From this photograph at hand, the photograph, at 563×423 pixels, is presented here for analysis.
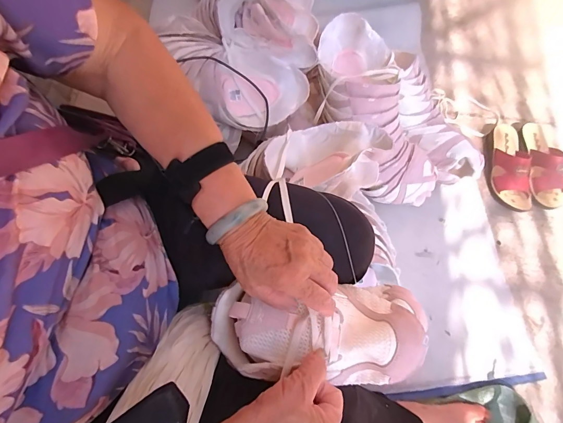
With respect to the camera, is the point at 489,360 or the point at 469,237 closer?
the point at 489,360

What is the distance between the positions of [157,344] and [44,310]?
0.147 m

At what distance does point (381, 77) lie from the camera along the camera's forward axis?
2.180ft

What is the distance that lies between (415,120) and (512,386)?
1.926 feet

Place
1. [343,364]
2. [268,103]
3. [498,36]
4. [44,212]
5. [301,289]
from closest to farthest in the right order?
[44,212]
[301,289]
[343,364]
[268,103]
[498,36]

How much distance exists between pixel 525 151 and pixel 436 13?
512 mm

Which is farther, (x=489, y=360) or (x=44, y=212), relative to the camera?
(x=489, y=360)

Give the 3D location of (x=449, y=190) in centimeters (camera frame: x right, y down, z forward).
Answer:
(40.6, -5.0, 81.3)

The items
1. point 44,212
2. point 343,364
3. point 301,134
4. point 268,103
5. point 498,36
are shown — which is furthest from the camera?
point 498,36

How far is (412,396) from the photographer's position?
2.208 ft

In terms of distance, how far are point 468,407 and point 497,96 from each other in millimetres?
800

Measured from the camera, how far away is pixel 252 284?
12.09 inches

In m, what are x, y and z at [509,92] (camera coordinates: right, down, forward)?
(0.641, -0.333, 0.945)

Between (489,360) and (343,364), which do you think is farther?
(489,360)

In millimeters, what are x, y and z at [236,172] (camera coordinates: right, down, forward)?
(-42, -36, 316)

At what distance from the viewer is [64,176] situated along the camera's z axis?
230mm

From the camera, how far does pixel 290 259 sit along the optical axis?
29.4 cm

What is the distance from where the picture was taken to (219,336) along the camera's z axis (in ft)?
1.221

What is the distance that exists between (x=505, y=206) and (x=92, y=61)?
2.910 feet

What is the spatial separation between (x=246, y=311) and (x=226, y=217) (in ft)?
0.373

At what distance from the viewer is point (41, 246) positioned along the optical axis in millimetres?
213

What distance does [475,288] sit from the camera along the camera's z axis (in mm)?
747

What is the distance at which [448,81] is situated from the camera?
963 mm
